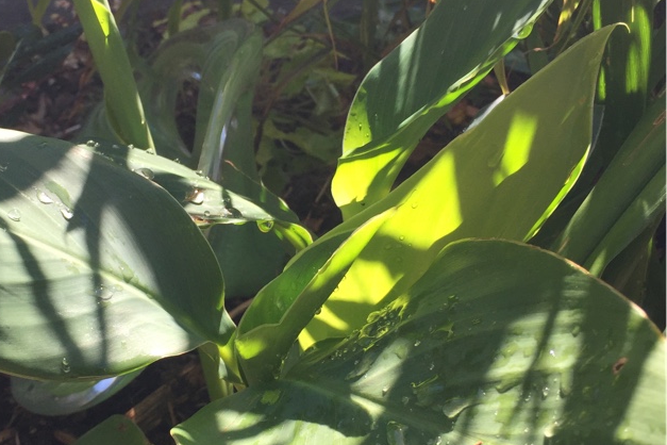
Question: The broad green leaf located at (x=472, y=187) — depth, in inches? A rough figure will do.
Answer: The camera is separated from the broad green leaf located at (x=472, y=187) by 20in.

